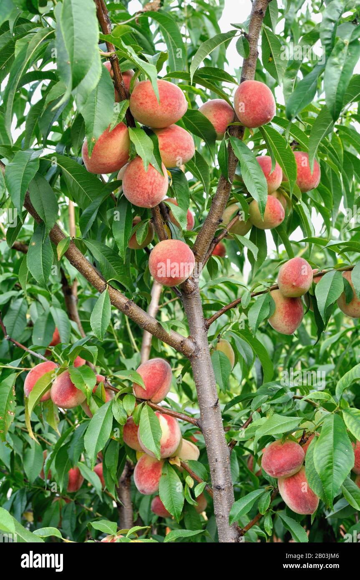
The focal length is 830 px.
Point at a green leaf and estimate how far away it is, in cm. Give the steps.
Location: (333, 456)
Endpoints: (331, 505), (334, 415)
Span in the image = sqrt((334 - 331)^2 + (505 - 415)^2) = 90 px
Actual span: about 11.0 cm
Depth = focal length * actual span / span in the image = 830 * 11.0 / 90 = 101.4 cm
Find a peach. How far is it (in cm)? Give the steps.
Location: (155, 108)
Endpoints: (129, 102), (187, 105)
Span in the image = sqrt((187 - 129)^2 + (105 - 102)^2) = 58 px
Actual span: about 7.6 cm
Depth = focal length * actual span / span in the image = 830 * 7.6 / 58 = 108.8 cm
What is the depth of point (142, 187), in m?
1.14
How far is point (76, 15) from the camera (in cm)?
80.1
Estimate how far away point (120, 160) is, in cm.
115.5
